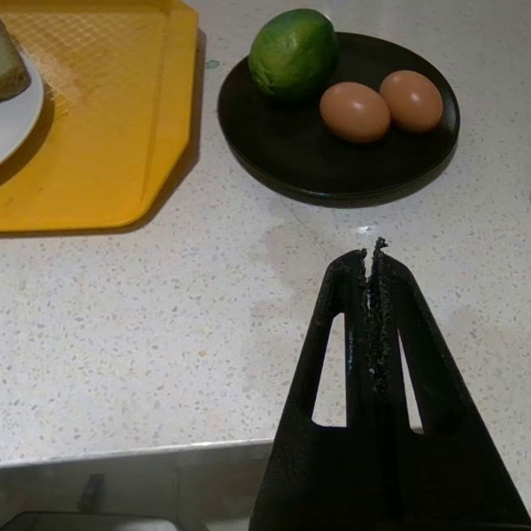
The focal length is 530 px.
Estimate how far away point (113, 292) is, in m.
0.366
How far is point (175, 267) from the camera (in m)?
0.378
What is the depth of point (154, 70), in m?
0.483
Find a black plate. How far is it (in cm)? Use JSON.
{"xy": [322, 169], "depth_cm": 42.2}
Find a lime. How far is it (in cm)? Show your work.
Position in the image: (293, 56)
Edge pixels: (250, 69), (336, 40)
Size in pixels = √((336 - 250)² + (69 - 40)²) = 91 px
Physical size ≈ 7.4 cm
Depth = focal length · physical size / size in pixels = 530 · 7.4 / 91 = 43.1 cm
